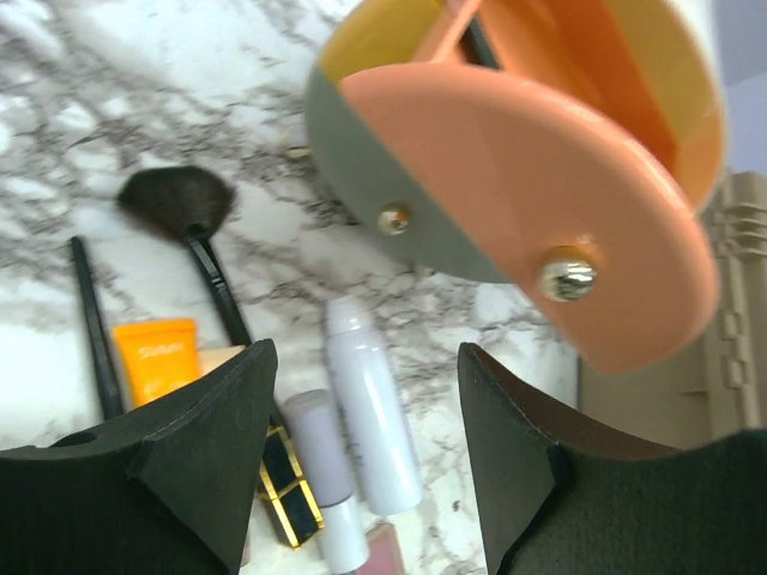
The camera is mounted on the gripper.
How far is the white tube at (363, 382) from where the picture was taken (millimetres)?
323 mm
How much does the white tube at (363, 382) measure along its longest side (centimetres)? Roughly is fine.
15 cm
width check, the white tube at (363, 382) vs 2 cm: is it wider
yes
